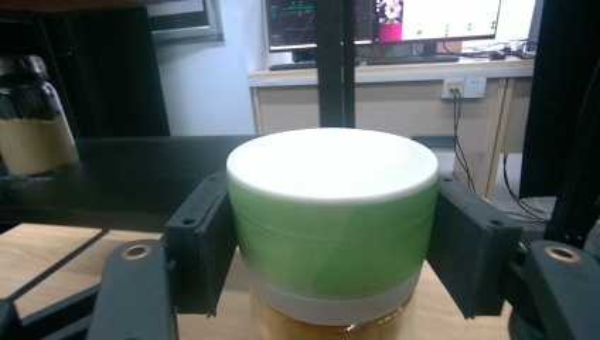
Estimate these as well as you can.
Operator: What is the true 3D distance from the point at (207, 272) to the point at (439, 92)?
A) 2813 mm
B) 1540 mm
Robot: B) 1540 mm
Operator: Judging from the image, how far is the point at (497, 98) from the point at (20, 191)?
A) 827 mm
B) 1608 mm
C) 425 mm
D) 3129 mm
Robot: B) 1608 mm
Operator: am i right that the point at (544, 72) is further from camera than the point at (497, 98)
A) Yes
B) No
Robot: B) No
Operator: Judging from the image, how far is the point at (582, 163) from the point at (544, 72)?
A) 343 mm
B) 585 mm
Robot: A) 343 mm
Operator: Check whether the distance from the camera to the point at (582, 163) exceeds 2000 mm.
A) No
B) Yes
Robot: A) No
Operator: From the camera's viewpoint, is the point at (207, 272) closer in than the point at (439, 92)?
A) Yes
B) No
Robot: A) Yes
